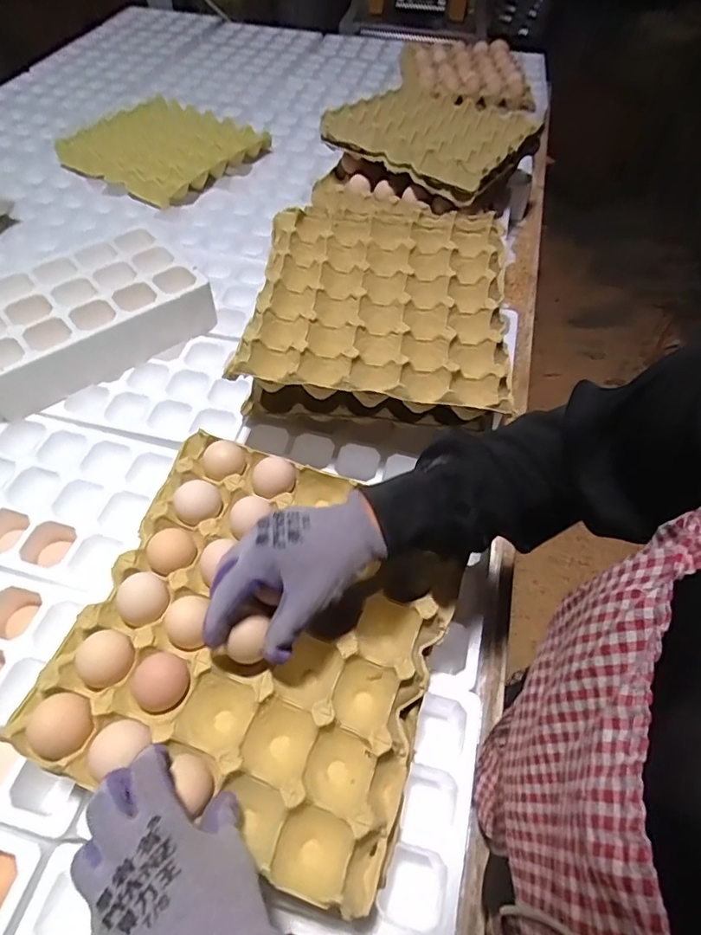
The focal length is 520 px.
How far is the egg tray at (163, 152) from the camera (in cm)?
103.0
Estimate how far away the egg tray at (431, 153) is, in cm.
90.0
